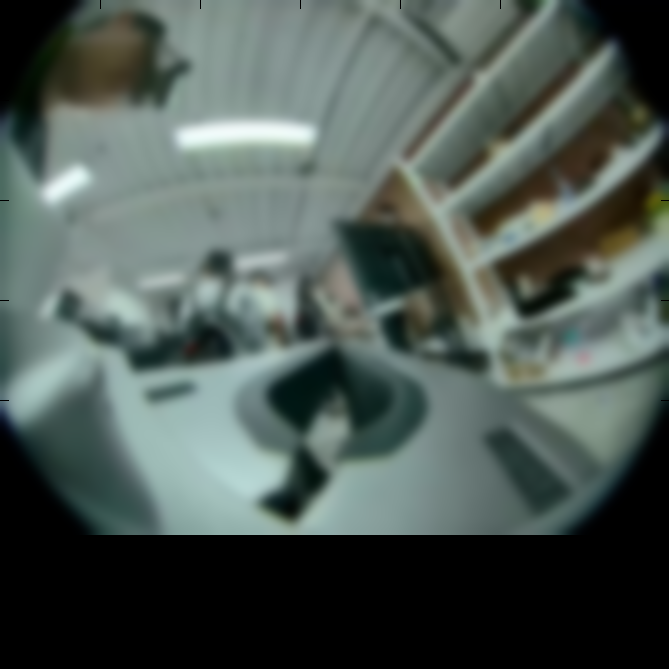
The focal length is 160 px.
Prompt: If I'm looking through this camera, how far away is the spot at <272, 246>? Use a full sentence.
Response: The spot at <272, 246> has a depth from the camera of 3.49 m.

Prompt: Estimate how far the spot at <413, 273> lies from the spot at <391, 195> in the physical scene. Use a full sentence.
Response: distance from the spot at <391, 195> to the spot at <413, 273> is roughly 1.34 m

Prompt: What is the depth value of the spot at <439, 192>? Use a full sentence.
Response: The photo places the spot at <439, 192> at a depth of 1.44 m.

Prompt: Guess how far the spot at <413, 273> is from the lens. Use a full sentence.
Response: The camera is separated from the spot at <413, 273> by 1.21 m.

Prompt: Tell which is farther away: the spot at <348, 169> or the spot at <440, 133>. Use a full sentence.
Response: Of the spot at <348, 169> and the spot at <440, 133>, the more remote from the camera is the spot at <348, 169>.

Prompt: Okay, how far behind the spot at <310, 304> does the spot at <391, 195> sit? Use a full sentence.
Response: The camera's distance to the spot at <391, 195> is greater than its distance to the spot at <310, 304> by 0.53 m.

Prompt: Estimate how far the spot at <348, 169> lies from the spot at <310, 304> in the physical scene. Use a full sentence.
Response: The Euclidean distance from the spot at <310, 304> to the spot at <348, 169> measures 1.99 m.

